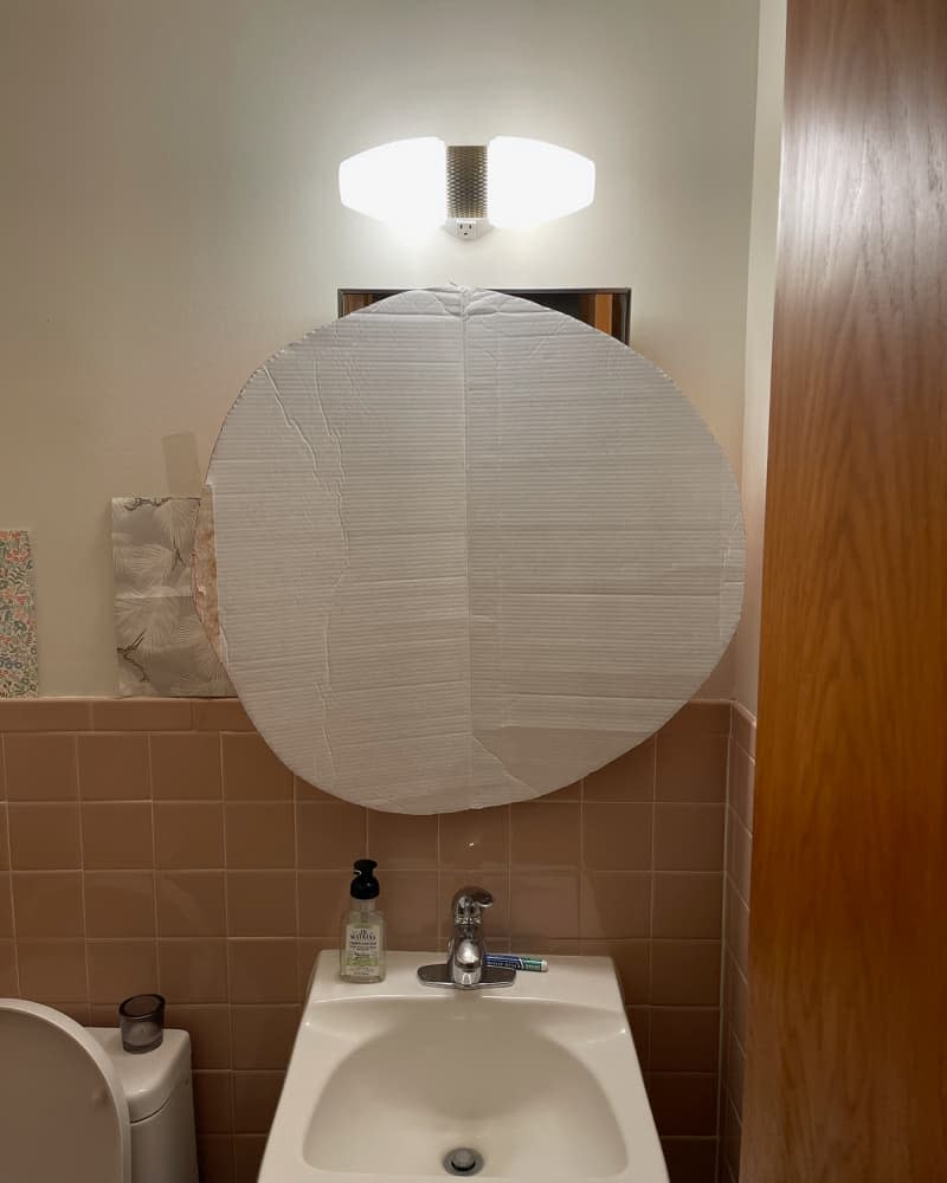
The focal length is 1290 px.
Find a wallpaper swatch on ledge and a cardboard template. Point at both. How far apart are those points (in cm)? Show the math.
Wallpaper swatch on ledge: at (159, 601), depth: about 194.6 cm
Cardboard template: at (468, 549), depth: about 182.3 cm
Offset across the image: about 47.3 cm
Depth offset = 194.6 - 182.3 = 12.3 cm
Straight-line distance = sqrt(offset across the image^2 + depth offset^2) = sqrt(47.3^2 + 12.3^2) = 48.9 cm
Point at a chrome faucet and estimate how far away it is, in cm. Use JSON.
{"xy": [468, 949], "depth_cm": 187.4}
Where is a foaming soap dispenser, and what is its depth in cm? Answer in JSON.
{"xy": [362, 929], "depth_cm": 189.0}
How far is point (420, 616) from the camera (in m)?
1.828
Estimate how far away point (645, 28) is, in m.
1.855
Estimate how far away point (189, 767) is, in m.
1.976
